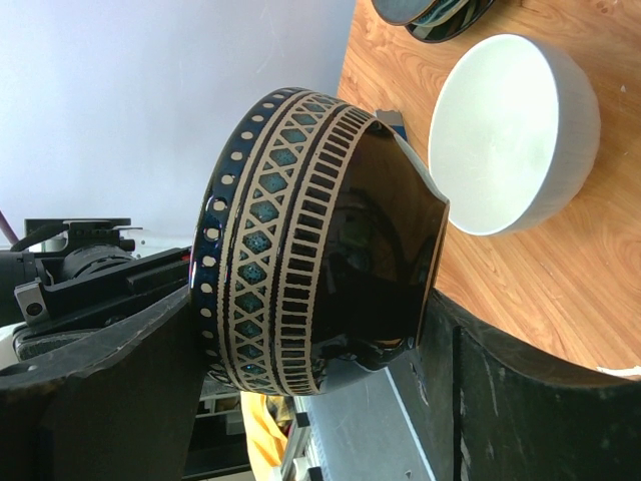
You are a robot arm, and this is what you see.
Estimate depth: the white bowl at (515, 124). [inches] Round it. approximately 11in
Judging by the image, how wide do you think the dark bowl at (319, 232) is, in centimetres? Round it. approximately 7cm
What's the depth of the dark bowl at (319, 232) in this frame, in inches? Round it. approximately 4in
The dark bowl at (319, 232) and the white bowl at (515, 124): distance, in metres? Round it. approximately 0.23m
